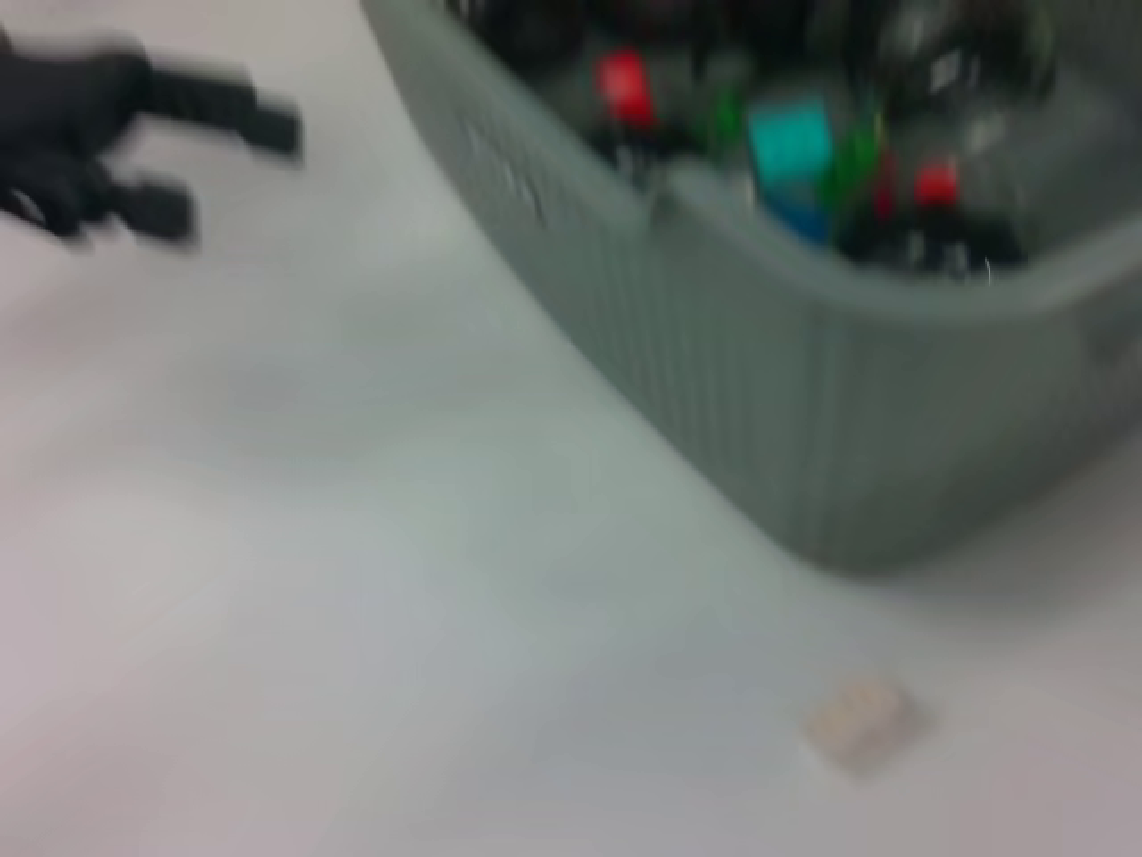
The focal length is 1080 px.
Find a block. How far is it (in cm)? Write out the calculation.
Pixel: (860, 723)
Edge pixels: (824, 754), (908, 691)
Size in the image = √((908 - 824)² + (754 - 691)²) = 105 px
True size ≈ 3.7 cm
Depth = focal length × true size / size in the image = 1080 × 3.7 / 105 = 38.1 cm
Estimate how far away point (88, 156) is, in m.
0.40
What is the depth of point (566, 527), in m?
0.43
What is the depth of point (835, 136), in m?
0.50
